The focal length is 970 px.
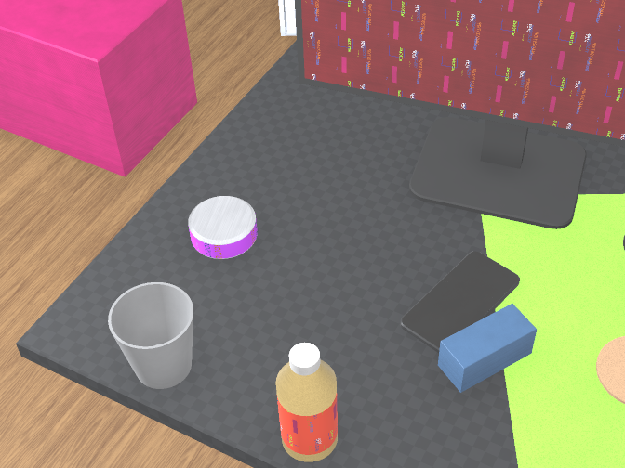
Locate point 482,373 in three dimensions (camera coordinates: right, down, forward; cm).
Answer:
(18.9, 15.6, 108.0)

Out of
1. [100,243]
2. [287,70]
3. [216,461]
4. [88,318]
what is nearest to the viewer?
[88,318]

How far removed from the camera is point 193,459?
6.210ft

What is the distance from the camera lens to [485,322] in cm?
108.9

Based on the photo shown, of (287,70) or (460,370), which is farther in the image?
(287,70)

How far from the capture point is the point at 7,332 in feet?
6.946

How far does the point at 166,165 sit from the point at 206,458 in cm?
84.5

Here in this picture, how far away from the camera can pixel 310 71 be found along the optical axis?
1.295 meters

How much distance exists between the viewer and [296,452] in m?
1.023

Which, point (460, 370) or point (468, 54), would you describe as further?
point (468, 54)

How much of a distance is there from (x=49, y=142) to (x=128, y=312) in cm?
151.5

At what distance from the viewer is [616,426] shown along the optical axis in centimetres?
104.6

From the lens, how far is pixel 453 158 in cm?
132.8

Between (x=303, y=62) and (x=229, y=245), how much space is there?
0.270 metres

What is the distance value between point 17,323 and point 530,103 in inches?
52.92

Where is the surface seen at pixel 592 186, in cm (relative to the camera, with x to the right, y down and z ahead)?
(37.8, -6.5, 129.8)

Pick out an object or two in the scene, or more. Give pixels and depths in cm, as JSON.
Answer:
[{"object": "phone", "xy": [459, 299], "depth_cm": 116.3}, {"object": "can", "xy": [222, 227], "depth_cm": 122.0}, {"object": "cup", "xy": [152, 326], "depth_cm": 111.9}]

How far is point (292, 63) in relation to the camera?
149.7 centimetres
